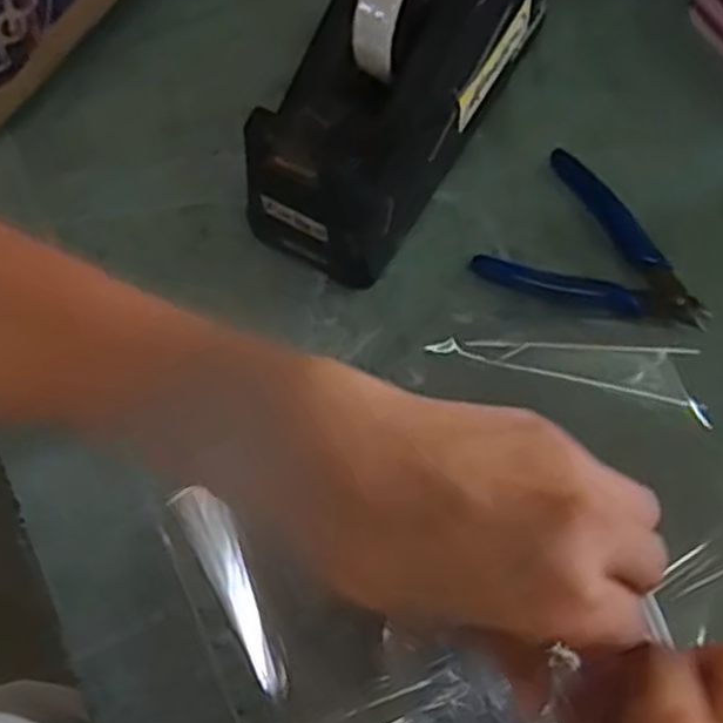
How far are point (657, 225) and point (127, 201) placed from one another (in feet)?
0.98

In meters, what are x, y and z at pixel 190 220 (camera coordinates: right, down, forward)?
(-0.096, -0.077, 0.509)

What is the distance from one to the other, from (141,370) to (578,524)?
5.37 inches

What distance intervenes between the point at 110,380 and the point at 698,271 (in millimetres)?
343

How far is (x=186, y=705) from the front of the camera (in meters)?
0.40

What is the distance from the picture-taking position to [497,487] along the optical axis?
21.3 cm

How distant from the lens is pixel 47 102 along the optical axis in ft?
1.71

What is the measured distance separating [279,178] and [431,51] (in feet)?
0.32

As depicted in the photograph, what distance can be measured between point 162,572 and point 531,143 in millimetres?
312

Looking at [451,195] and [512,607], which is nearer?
[512,607]

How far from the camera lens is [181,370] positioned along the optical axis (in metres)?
0.26

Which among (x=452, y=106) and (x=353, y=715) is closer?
(x=353, y=715)

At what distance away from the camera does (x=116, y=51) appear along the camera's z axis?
54.0 cm

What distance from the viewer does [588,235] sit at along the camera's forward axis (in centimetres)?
48.5

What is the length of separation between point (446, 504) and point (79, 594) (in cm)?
27.5

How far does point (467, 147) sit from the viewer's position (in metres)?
0.51

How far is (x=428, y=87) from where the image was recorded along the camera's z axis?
1.461 feet

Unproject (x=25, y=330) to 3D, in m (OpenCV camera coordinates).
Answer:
(-0.097, -0.008, 0.259)

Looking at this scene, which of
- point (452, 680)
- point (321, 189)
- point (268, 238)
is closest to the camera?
point (452, 680)

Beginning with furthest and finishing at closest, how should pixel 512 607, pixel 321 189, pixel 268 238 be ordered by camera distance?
pixel 268 238 > pixel 321 189 > pixel 512 607

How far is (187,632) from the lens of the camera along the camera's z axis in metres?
0.41

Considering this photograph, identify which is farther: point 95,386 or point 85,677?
point 85,677

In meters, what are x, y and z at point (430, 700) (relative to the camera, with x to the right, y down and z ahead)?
(0.032, 0.161, 0.388)
